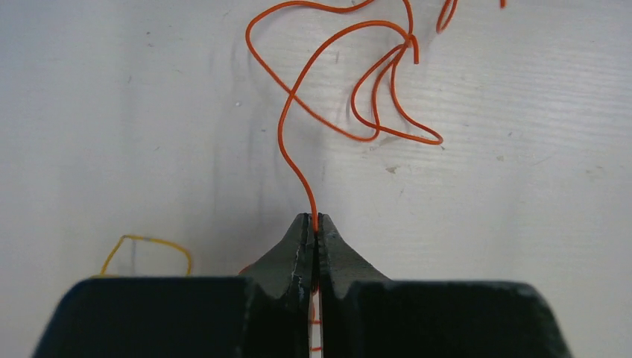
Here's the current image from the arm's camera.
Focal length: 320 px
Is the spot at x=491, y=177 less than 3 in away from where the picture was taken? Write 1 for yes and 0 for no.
0
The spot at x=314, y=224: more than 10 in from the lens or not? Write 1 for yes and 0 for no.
0
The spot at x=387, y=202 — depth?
Its depth is about 6.8 in.
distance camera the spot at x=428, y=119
6.6 in or so.
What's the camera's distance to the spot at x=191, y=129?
Roughly 6.4 in from the viewpoint.
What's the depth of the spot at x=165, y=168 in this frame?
About 6.5 in from the camera.
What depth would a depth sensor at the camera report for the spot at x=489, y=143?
It's 6.7 in away.
